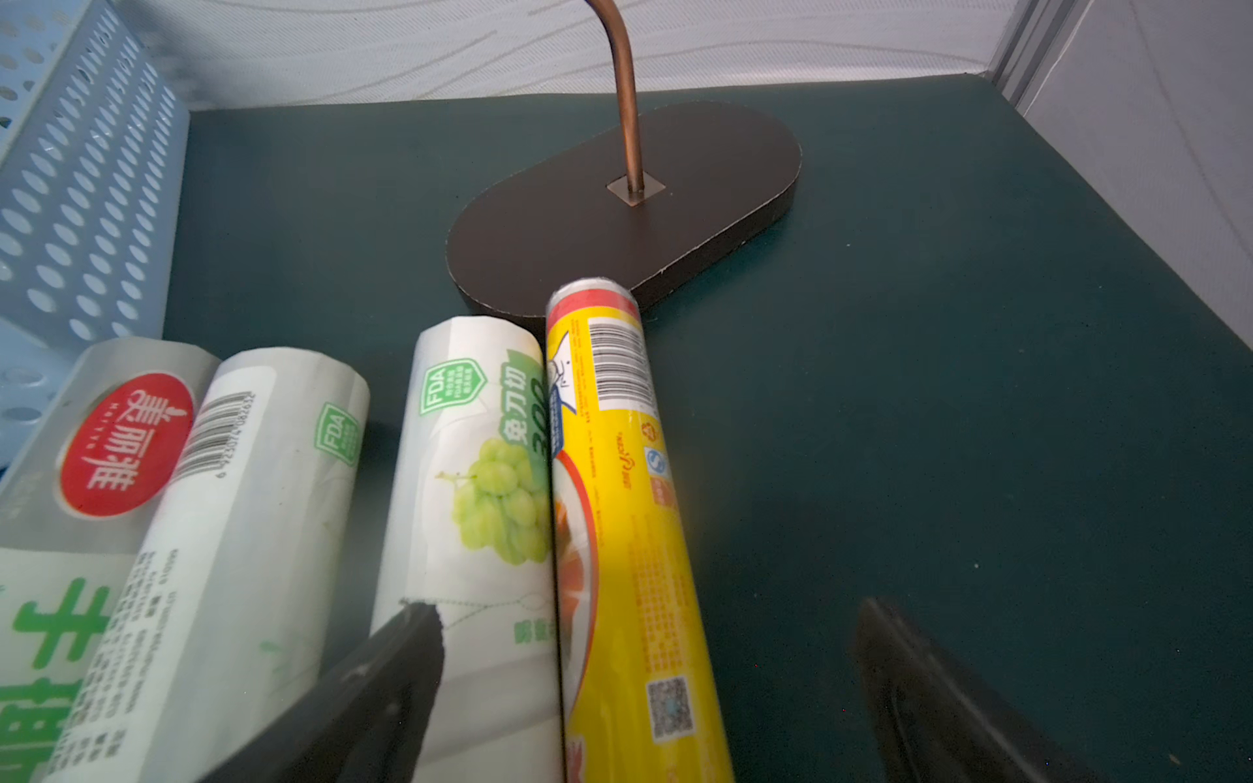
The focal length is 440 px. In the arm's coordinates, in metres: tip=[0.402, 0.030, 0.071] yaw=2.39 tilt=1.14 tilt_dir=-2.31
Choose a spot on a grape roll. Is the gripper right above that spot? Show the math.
Grape roll: pixel (483, 489)
Where the gripper would land: (660, 660)
Gap right in the picture ≈ -0.053 m
Gap up in the picture ≈ 0.041 m
Picture right, in the arm's axes = (cos(yaw), sin(yaw)) = (cos(2.39), sin(2.39)) = (-0.731, 0.683)
Picture up, in the arm's axes = (-sin(yaw), cos(yaw)) = (-0.683, -0.731)
Move = gap right × picture right + gap up × picture up = -0.053 × (-0.731, 0.683) + 0.041 × (-0.683, -0.731) = (0.011, -0.066) m
New position = tip + move = (0.402, 0.030) + (0.011, -0.066) = (0.413, -0.036) m
Distance to move = √(0.011² + (-0.066)²) = 0.067 m
Lined up (within 0.02 m)? 0.067 ≥ 0.02, so no
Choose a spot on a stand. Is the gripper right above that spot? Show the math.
Stand: pixel (577, 222)
Where the gripper would land: (660, 660)
Gap right in the picture ≈ -0.043 m
Gap up in the picture ≈ 0.204 m
Picture right, in the arm's axes = (cos(yaw), sin(yaw)) = (cos(2.39), sin(2.39)) = (-0.731, 0.683)
Picture up, in the arm's axes = (-sin(yaw), cos(yaw)) = (-0.683, -0.731)
Move = gap right × picture right + gap up × picture up = -0.043 × (-0.731, 0.683) + 0.204 × (-0.683, -0.731) = (-0.108, -0.178) m
New position = tip + move = (0.402, 0.030) + (-0.108, -0.178) = (0.294, -0.148) m
Distance to move = √((-0.108)² + (-0.178)²) = 0.208 m
Lined up (within 0.02 m)? 0.208 ≥ 0.02, so no
